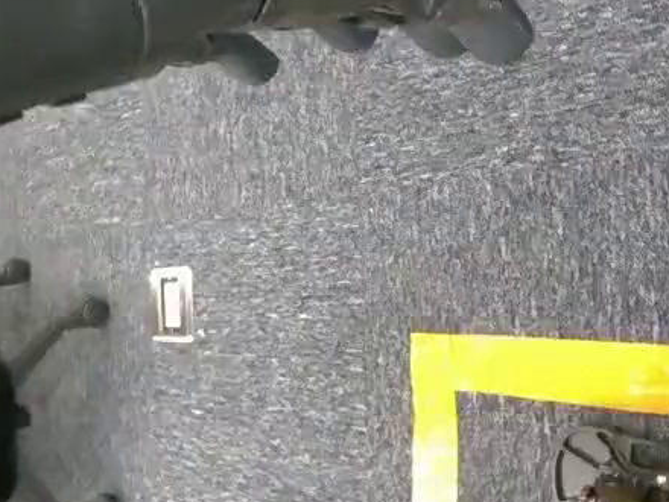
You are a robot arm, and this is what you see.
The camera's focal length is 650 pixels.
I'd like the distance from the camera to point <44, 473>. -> 112.3 centimeters
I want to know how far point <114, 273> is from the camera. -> 96.5 centimeters
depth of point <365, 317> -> 66.1 centimeters
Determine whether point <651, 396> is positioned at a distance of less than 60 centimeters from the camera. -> Yep
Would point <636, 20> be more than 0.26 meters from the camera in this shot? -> Yep
